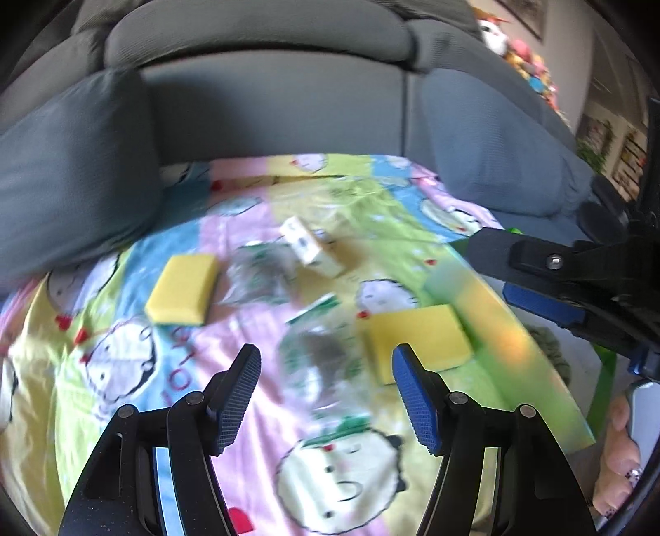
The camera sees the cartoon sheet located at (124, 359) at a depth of 20 cm.
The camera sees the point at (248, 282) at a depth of 24 cm.
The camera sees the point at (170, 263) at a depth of 27 cm.
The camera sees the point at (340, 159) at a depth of 55 cm.
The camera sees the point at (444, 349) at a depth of 22 cm.
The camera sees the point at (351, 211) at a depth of 44 cm.
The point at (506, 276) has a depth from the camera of 8 cm.
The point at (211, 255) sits 29 cm from the camera.
